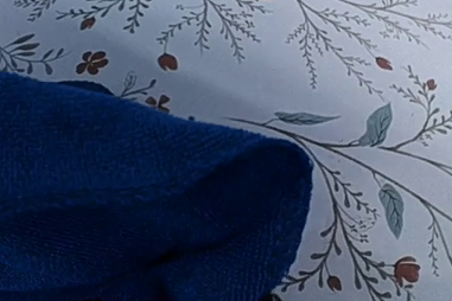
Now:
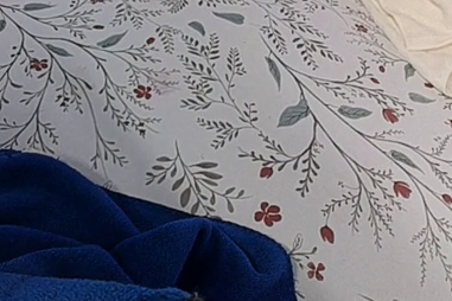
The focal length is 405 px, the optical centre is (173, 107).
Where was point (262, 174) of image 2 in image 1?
[83, 27]
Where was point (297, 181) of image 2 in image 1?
[124, 20]
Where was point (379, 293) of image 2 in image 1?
[251, 110]
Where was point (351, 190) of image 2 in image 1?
[194, 9]
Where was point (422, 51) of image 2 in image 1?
out of view
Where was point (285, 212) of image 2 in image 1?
[112, 55]
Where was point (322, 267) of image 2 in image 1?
[165, 99]
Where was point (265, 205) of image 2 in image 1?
[87, 55]
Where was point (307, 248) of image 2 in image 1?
[143, 83]
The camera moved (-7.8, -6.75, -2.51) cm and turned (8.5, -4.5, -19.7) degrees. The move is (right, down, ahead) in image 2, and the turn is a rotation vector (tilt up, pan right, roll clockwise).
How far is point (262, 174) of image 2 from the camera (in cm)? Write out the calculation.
Same point in image 1: (83, 27)
Lens distortion: small
Without the rotation = (83, 27) rotated by (-8.5, 4.5, 19.7) degrees = (138, 68)
Disparity in x = 138 - 262 = -124 px
Pixels from centre = 138 - 173 = -35 px
Depth = (focal length * move right - pixels from centre * move ahead) / disparity = (405 * (-7.8) - (-35) * (-2.51)) / (-124) = (-3159 - 87.85) / (-124) = -3246.85 / (-124) = 26.2 cm
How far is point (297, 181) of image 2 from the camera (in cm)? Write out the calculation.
Same point in image 1: (124, 20)
Lens distortion: too large to triangulate
Estimated depth ≈ 25.1 cm
